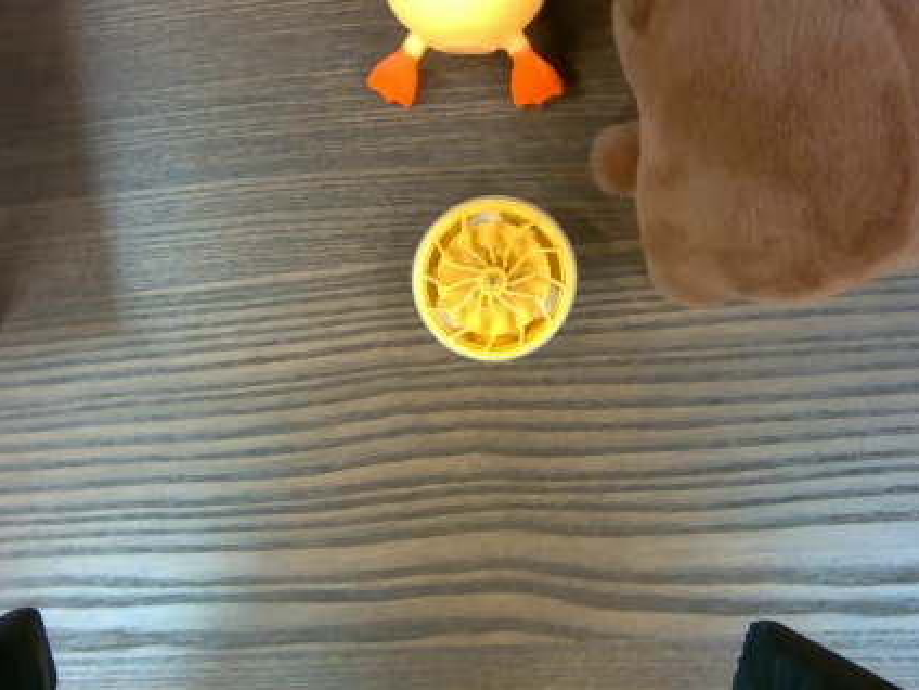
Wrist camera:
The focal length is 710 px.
Which lies nearer to the arm's fingertips, the small yellow disc or the yellow duck toy?
Answer:
The small yellow disc
Measure the sideways offset of the brown plush from the jaws. Use meters. Round it.
Answer:
0.09 m to the right
For alignment with the brown plush, how much vertical motion in the tool frame does the gripper need in meters? Round it.
Answer:
0.05 m up
